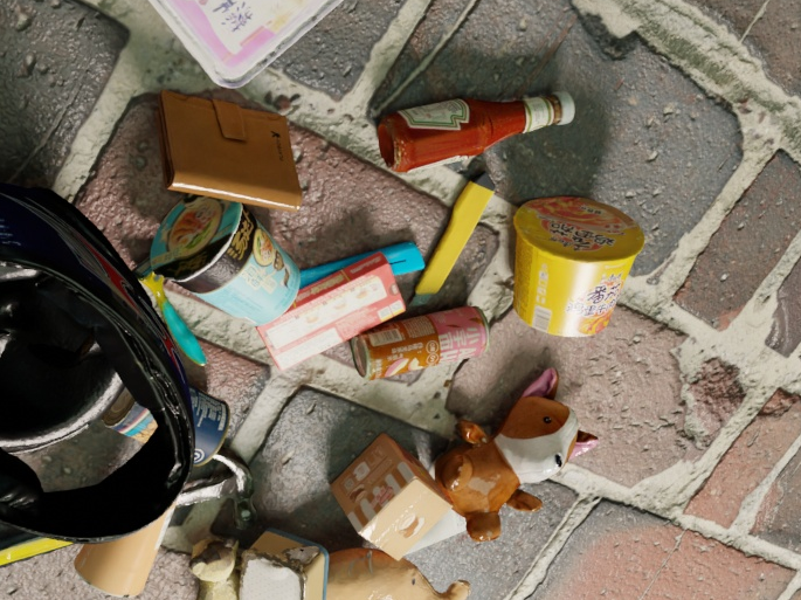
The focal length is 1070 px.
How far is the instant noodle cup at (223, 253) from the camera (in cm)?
103.8
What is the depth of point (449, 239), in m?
1.15
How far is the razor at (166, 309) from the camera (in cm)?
107.6
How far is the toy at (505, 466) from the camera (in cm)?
127.4
